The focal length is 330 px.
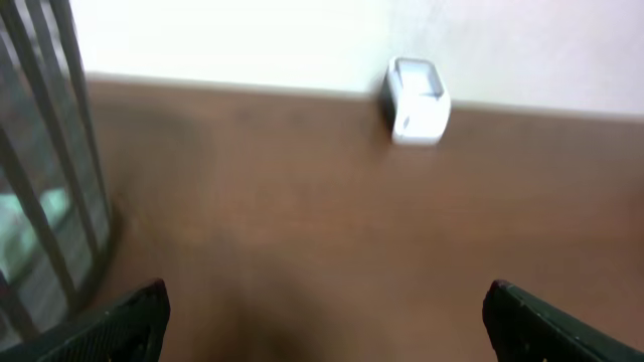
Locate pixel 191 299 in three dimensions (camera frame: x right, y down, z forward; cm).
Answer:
(-11.4, 10.1, 27.8)

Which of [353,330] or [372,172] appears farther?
[372,172]

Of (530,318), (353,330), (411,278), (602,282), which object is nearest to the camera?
(530,318)

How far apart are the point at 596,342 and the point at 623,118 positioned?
94.9 centimetres

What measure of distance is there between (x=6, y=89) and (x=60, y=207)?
75mm

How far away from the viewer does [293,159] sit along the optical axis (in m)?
0.448

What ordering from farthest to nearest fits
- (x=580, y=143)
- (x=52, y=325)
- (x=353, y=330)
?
1. (x=580, y=143)
2. (x=353, y=330)
3. (x=52, y=325)

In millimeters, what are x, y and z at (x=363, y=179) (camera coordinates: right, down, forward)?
(52, -3, 436)

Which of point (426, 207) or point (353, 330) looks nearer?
point (353, 330)

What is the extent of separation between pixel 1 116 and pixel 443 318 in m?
0.331

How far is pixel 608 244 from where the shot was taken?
0.408m

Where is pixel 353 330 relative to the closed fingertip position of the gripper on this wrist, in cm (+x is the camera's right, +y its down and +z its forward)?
(2.6, 9.3, 18.2)

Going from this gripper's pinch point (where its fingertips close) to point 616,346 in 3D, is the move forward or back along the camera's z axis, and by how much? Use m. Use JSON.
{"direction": "back", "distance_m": 0.036}

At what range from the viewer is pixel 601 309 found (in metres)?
0.331

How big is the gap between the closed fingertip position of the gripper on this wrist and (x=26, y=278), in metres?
0.168

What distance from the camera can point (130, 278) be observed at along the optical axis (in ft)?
0.935

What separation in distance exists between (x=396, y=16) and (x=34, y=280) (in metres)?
0.575

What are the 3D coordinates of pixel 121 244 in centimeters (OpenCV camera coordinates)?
(-19.4, 6.0, 30.9)

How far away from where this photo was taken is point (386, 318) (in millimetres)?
291

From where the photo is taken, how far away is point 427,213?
40.3 centimetres

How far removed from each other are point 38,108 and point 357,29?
501 millimetres

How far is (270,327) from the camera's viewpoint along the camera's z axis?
0.270m

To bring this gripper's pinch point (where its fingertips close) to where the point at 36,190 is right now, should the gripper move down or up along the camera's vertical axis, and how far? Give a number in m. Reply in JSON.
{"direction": "up", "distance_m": 0.029}

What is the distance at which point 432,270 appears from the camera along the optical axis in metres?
0.338

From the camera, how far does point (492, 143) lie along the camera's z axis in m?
0.563

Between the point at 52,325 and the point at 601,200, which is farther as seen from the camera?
the point at 601,200

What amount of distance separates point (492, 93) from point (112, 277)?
2.316 feet
